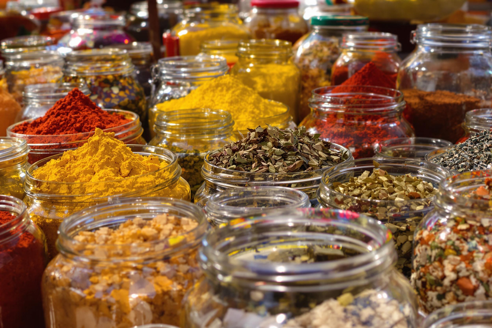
Depth to the green jar lid at (x=339, y=20), please. -> 751 mm
Depth to the dried herb leaf pile at (x=277, y=152), please. -> 504 mm
Depth to the blurred background jar at (x=321, y=52), please. -> 748 mm
Depth to the red chili powder at (x=71, y=118), please. -> 576 mm
Depth to the tall jar at (x=95, y=193), please. -> 471 mm
Depth to the spot at pixel (x=123, y=255), please. -> 400 mm
